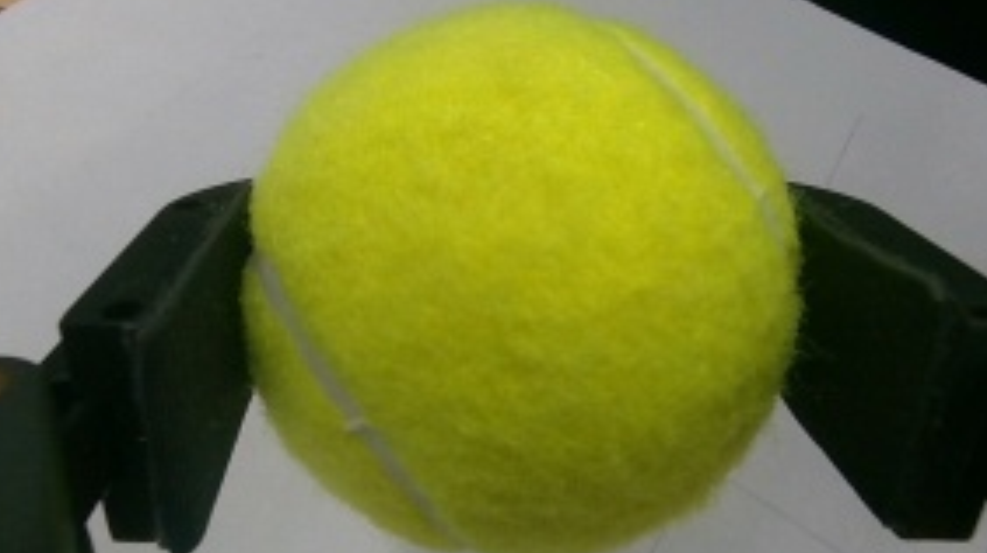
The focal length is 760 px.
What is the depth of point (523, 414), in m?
0.08
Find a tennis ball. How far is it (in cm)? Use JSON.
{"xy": [519, 288], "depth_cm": 8.1}
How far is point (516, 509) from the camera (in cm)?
8.7
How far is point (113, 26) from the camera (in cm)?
29.4
